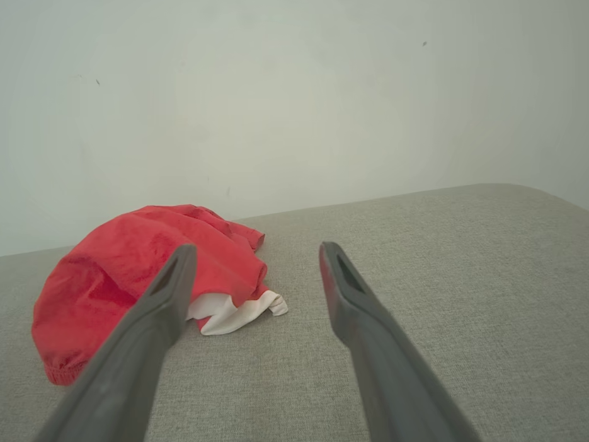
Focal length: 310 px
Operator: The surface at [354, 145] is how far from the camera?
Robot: 24 inches
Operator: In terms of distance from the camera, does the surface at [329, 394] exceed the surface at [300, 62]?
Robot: nope
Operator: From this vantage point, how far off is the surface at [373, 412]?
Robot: 3 inches
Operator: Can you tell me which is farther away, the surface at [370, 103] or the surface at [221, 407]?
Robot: the surface at [370, 103]
